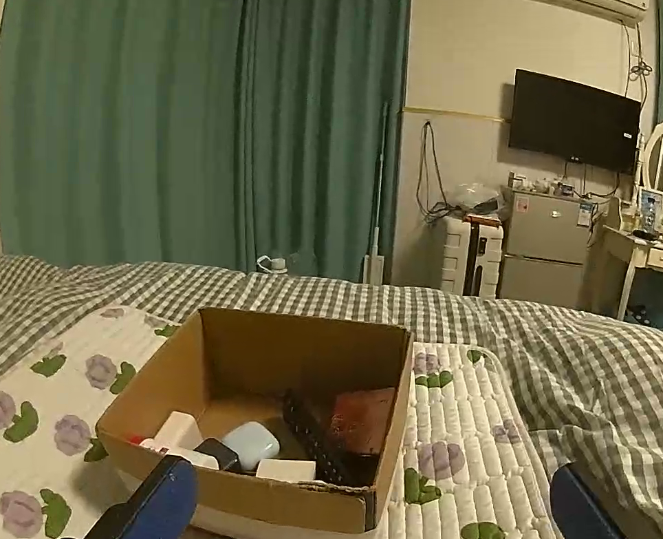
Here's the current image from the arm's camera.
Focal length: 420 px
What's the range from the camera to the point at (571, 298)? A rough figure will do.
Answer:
Looking through the camera, the point at (571, 298) is about 181 cm away.
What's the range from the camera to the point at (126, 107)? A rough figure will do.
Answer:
Looking through the camera, the point at (126, 107) is about 135 cm away.
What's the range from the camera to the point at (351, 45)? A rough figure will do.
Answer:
Looking through the camera, the point at (351, 45) is about 212 cm away.
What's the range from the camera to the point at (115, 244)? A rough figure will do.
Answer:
Looking through the camera, the point at (115, 244) is about 142 cm away.
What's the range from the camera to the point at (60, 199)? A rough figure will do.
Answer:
Looking through the camera, the point at (60, 199) is about 115 cm away.
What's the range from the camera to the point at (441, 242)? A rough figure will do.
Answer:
Looking through the camera, the point at (441, 242) is about 192 cm away.
